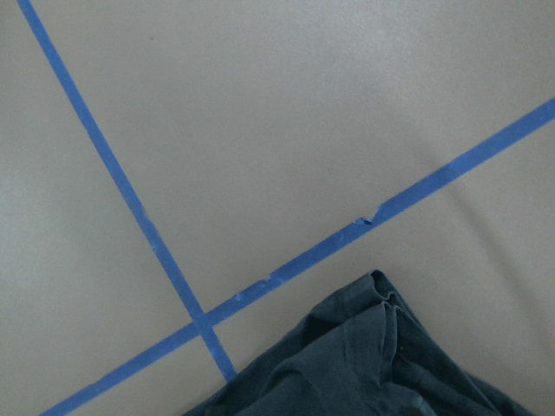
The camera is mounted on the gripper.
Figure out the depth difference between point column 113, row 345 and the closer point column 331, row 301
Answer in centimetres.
approximately 4.4 cm
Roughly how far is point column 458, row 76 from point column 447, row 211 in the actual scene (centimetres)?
approximately 7.7 cm
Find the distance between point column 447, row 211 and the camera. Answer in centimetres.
approximately 22.7 cm
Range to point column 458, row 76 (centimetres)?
approximately 22.8 cm
